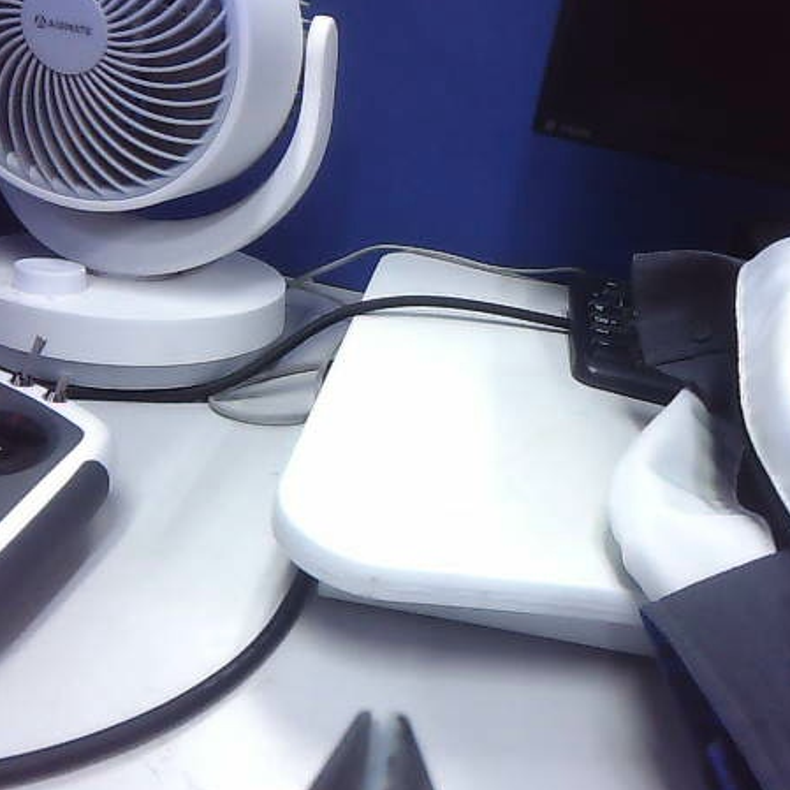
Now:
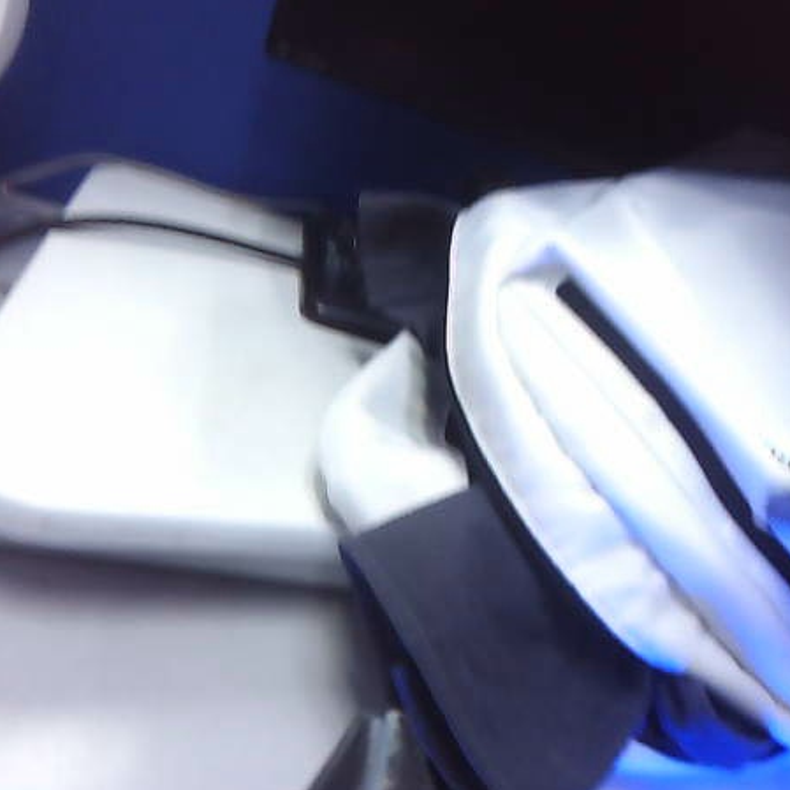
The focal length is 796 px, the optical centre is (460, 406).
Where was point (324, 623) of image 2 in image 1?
[620, 689]
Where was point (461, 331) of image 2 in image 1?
[757, 388]
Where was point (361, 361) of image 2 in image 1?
[640, 421]
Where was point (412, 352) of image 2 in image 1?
[695, 410]
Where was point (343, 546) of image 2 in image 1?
[646, 613]
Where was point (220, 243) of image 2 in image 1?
[495, 314]
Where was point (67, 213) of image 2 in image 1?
[366, 300]
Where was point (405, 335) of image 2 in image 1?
[686, 392]
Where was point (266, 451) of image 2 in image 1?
[556, 513]
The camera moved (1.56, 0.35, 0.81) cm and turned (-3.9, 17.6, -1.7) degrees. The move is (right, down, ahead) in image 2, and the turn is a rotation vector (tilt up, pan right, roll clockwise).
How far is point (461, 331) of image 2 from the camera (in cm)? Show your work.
Match in image 1: (757, 388)
Lens distortion: small
Corrected for the turn = (757, 388) rotated by (3.9, -17.6, 1.7) degrees = (501, 341)
Disparity in x = 501 - 461 = 40 px
Pixels from centre = 501 - 460 = 41 px
Depth = (focal length * move right - pixels from centre * move ahead) / disparity = (796 * 1.56 - 41 * 0.81) / 40 = (1241.76 - 33.21) / 40 = 1208.55 / 40 = 30.2 cm
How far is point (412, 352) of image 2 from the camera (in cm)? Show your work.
Match in image 1: (695, 410)
Lens distortion: small
Corrected for the turn = (695, 410) rotated by (3.9, -17.6, 1.7) degrees = (445, 359)
Disparity in x = 445 - 412 = 33 px
Pixels from centre = 445 - 460 = -15 px
Depth = (focal length * move right - pixels from centre * move ahead) / disparity = (796 * 1.56 - (-15) * 0.81) / 33 = (1241.76 - (-12.15)) / 33 = 1253.91 / 33 = 38.0 cm
